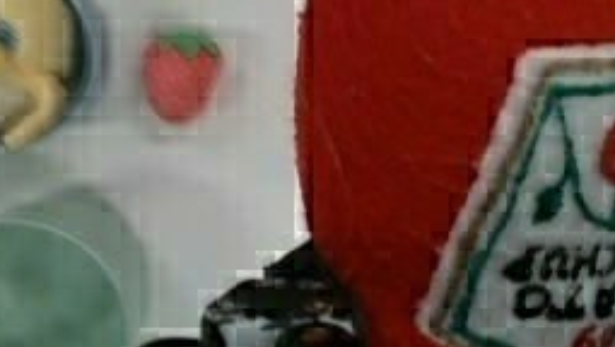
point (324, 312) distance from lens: 11.7 cm
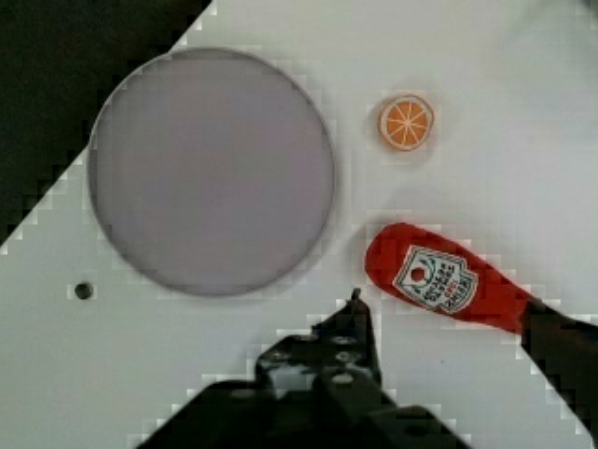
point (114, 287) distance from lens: 58.5 cm
